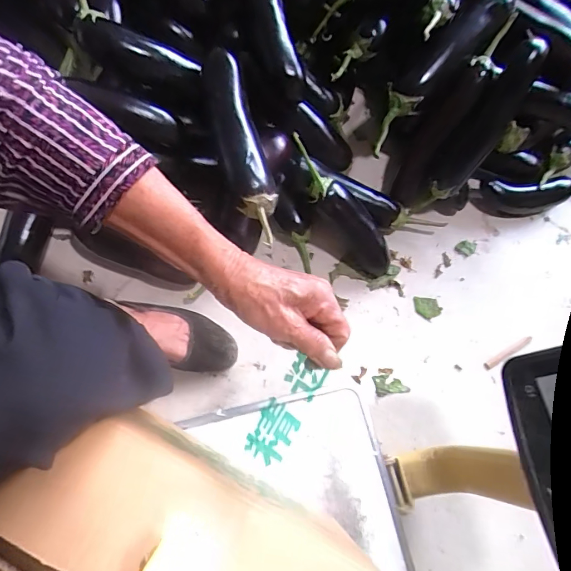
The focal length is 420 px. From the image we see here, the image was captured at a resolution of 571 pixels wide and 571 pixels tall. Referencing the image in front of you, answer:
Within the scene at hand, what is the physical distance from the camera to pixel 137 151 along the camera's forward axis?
31.5cm

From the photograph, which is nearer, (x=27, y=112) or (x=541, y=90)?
(x=27, y=112)

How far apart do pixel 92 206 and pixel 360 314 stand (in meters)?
0.47

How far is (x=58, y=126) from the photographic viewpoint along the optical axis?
0.947 feet

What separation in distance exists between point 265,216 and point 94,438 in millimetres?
343

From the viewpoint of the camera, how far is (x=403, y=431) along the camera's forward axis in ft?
2.08

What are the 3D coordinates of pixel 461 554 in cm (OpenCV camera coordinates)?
(24.1, 36.8, 57.9)

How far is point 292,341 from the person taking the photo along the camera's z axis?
346 mm

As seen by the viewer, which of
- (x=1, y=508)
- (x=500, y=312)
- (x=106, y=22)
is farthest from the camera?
(x=500, y=312)

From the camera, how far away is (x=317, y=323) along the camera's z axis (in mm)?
355

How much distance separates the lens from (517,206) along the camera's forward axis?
73.2 centimetres

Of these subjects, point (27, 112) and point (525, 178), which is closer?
point (27, 112)

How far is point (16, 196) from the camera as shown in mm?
318

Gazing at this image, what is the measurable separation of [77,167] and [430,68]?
0.54 metres

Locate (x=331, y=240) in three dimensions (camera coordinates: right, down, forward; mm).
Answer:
(76, -74, 688)

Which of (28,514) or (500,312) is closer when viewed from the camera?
(28,514)

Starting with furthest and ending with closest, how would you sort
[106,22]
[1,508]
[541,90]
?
[541,90] → [106,22] → [1,508]

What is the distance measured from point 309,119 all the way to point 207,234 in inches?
16.81

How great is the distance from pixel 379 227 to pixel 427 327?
0.592 feet

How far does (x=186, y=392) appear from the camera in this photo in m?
0.64

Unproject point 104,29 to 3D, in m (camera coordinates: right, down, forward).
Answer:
(-0.235, -0.333, 0.550)

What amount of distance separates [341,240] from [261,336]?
20.2cm

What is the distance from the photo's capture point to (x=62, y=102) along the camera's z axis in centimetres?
28.9
